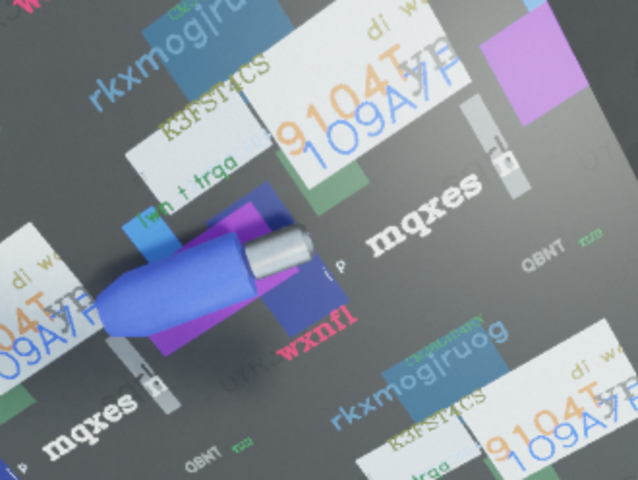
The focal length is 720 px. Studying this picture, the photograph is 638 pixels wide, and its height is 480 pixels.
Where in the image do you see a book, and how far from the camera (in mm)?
(138, 103), 141 mm

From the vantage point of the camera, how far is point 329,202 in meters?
0.152

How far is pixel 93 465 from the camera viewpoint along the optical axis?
0.165m

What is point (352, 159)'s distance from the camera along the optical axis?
0.492 ft

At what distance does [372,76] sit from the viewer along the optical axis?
0.145 metres

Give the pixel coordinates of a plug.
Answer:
(198, 281)

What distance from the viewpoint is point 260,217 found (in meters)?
0.151

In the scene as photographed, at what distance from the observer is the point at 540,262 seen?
0.531 ft

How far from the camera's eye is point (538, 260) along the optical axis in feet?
0.530

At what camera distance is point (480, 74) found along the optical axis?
0.485 ft
